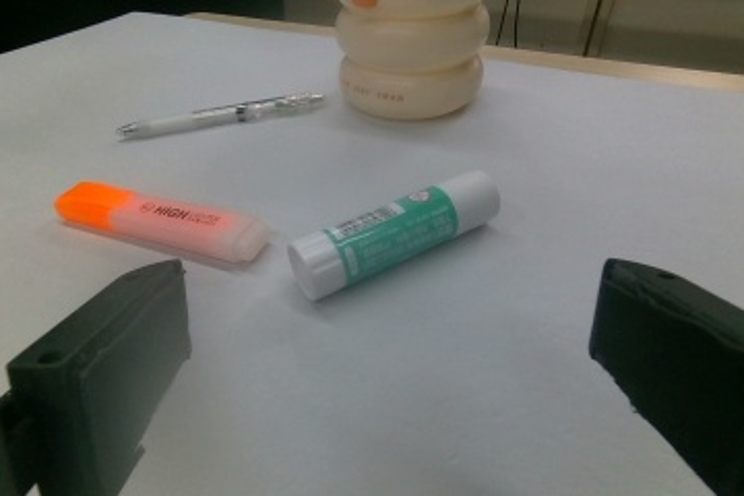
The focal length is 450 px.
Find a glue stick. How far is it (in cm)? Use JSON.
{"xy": [337, 255], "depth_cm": 17.4}
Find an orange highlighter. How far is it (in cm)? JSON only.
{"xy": [211, 232], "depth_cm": 20.2}
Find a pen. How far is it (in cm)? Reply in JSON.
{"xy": [292, 104], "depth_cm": 32.2}
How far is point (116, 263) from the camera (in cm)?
21.0
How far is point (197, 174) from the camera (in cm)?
26.6
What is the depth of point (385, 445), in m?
0.137
